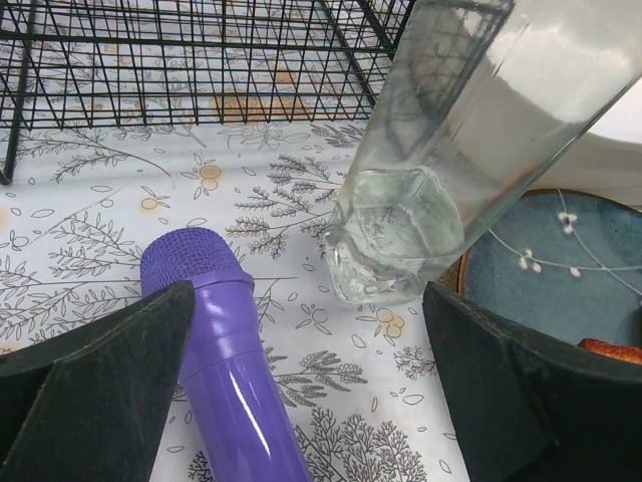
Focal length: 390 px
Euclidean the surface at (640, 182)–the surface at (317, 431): 26.6 cm
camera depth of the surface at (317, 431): 17.9 cm
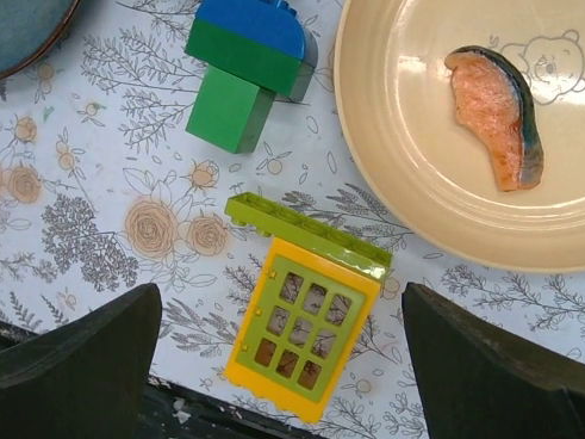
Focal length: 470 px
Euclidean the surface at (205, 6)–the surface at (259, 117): 6.3 cm
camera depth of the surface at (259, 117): 26.6 cm
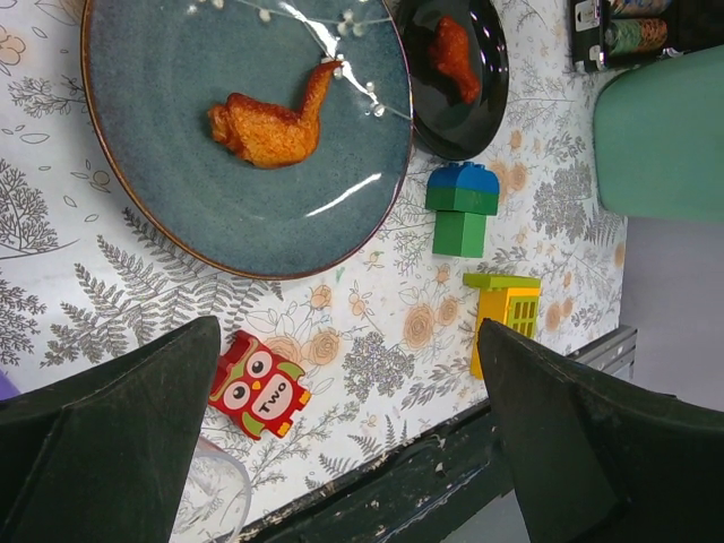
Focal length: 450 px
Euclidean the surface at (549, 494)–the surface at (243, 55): 26.2 cm
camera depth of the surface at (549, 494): 9.6 cm
